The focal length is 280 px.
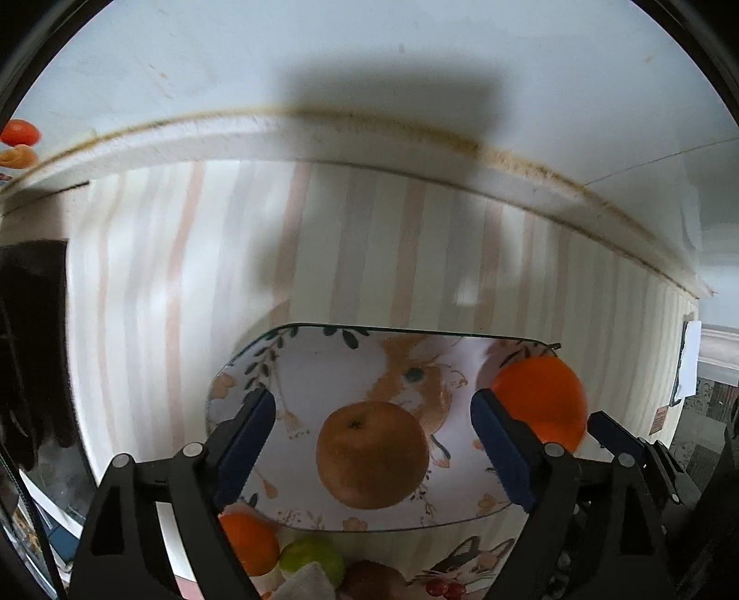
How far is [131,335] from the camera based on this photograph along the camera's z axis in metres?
0.161

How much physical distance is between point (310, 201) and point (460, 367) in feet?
0.488

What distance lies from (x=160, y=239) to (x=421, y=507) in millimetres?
286

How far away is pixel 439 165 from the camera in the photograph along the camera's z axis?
0.171 m

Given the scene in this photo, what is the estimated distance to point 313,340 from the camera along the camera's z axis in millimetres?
161

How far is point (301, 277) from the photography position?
0.176 m

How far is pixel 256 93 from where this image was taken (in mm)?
114

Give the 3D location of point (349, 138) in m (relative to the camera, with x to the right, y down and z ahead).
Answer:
(-0.014, -0.108, 0.150)

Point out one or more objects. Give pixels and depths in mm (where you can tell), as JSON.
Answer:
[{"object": "plate", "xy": [324, 356], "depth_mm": 168}, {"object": "apple", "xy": [372, 455]}]

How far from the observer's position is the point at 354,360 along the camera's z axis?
172 millimetres

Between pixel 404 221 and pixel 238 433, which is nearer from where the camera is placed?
pixel 238 433

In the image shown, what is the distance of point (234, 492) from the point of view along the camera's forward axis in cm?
6.7

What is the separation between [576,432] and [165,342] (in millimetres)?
273

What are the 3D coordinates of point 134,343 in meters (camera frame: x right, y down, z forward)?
(-0.187, 0.024, 0.162)

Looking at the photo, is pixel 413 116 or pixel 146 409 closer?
pixel 413 116

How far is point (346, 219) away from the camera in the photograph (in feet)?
0.581

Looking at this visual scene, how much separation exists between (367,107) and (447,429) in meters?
0.218

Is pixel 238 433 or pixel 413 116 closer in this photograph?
pixel 238 433
